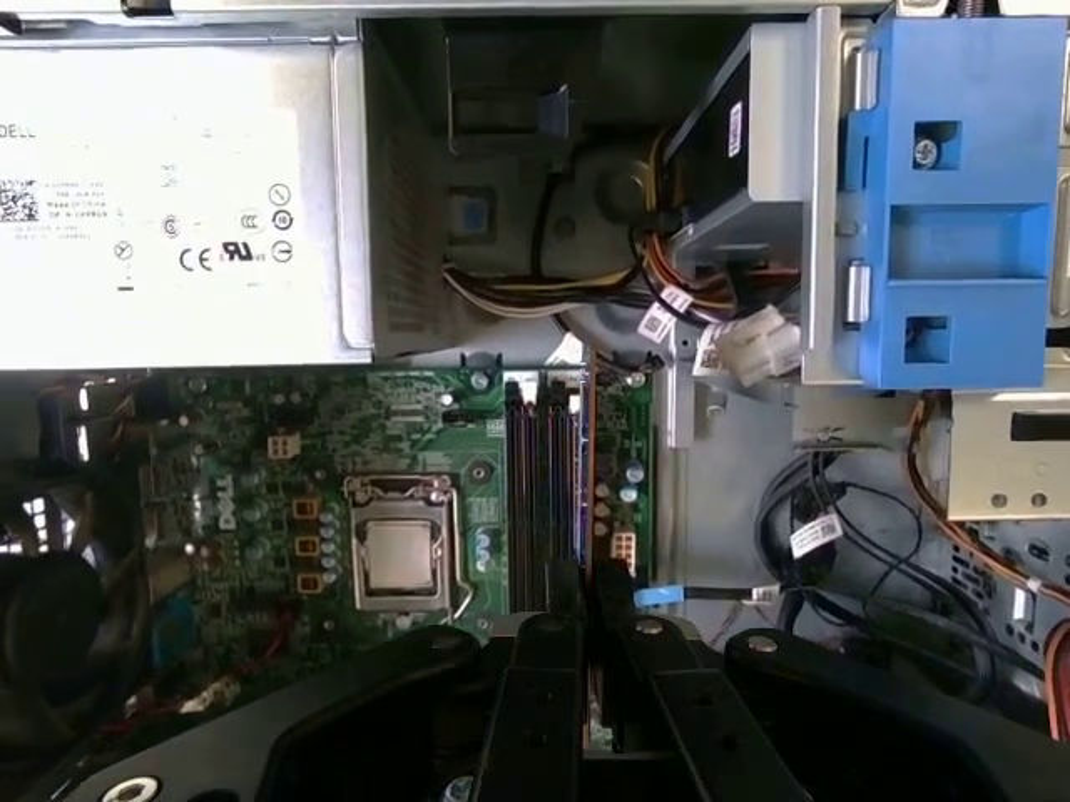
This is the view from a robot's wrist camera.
The silver power supply box at (x=224, y=196) and the square silver processor chip at (x=398, y=547): which is further from the camera?
(A) the silver power supply box (B) the square silver processor chip
(B)

How much jaw opening does the square silver processor chip at (x=398, y=547) require?
(A) 0.02 meters (B) 0.03 meters
(B)

